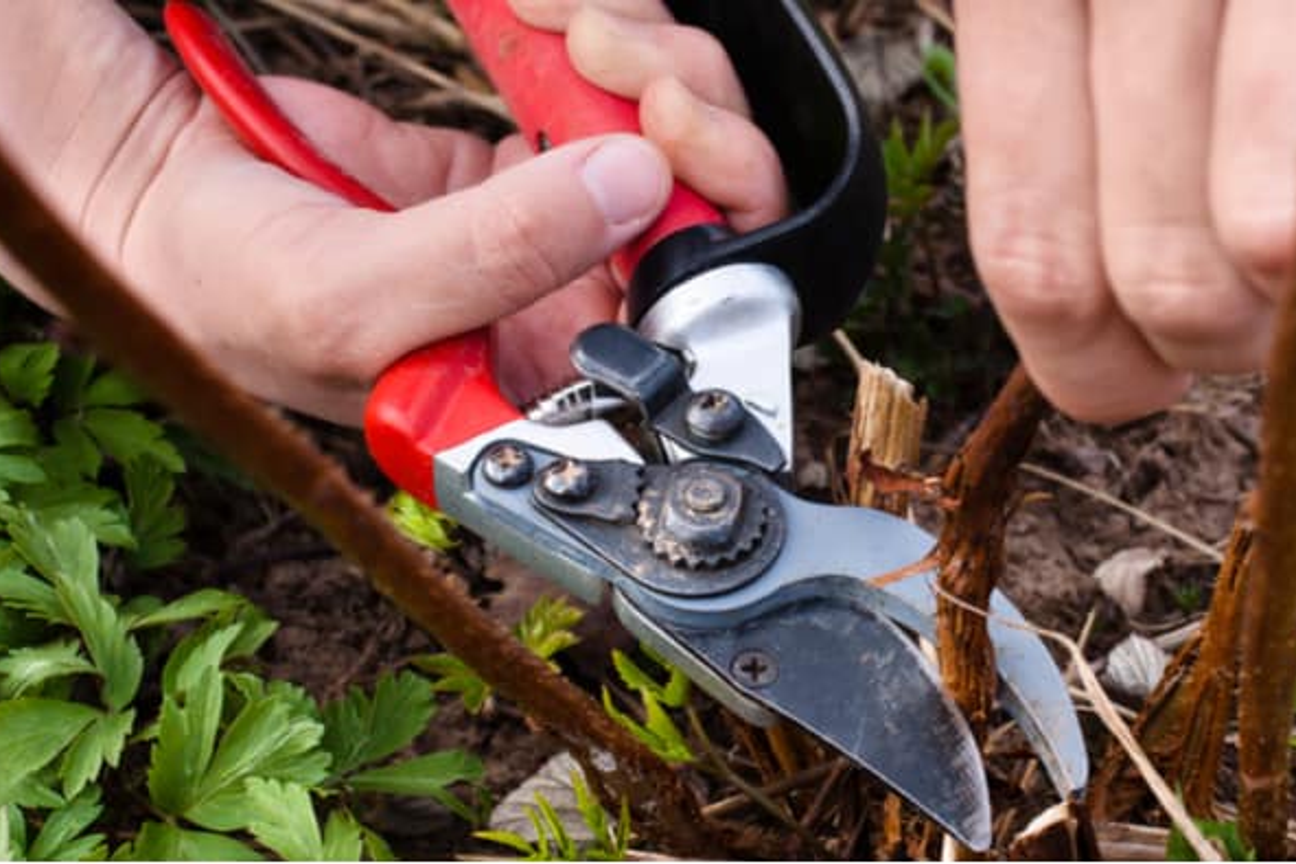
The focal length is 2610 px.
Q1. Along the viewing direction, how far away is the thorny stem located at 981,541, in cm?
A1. About 35.9 centimetres.

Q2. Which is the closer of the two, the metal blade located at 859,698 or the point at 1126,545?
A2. The metal blade located at 859,698.

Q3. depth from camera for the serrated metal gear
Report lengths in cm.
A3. About 41.5 centimetres.

